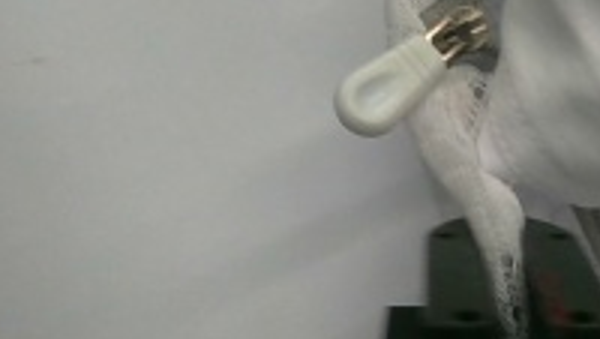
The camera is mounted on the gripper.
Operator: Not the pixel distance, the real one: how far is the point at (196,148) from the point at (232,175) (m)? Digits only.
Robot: 0.015
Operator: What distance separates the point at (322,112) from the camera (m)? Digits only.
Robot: 0.179
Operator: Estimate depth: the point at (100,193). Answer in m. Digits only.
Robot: 0.175
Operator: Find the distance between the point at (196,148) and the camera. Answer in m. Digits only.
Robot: 0.179
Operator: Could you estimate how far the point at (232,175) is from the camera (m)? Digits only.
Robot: 0.171
